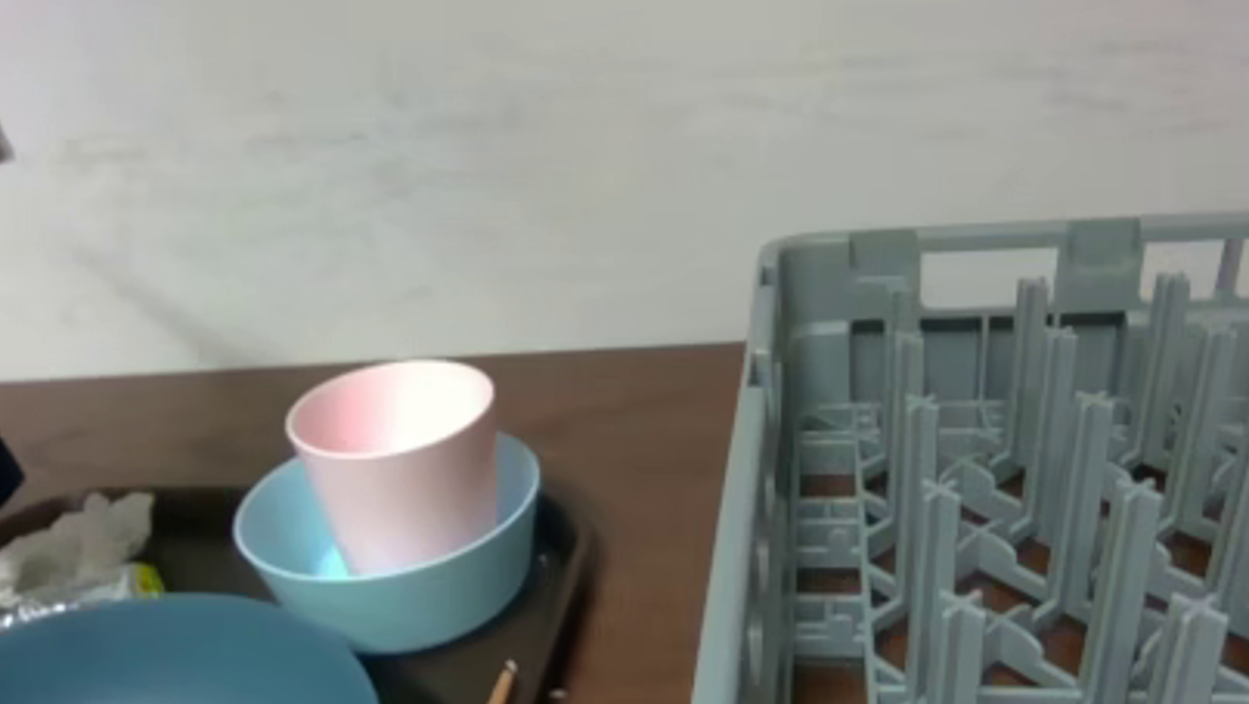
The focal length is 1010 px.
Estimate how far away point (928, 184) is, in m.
0.556
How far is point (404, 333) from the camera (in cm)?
63.3
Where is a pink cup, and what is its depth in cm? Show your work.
Location: (373, 466)
Endpoints: (317, 491), (493, 432)
Size in the image = √((493 - 317)² + (491 - 432)²) = 186 px
Real size ≈ 6.5 cm
Distance from the camera = focal length · real size / size in the image = 1010 · 6.5 / 186 = 35.3 cm
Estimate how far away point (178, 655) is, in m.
0.320
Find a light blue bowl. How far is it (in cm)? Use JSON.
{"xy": [407, 609], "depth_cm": 36.0}
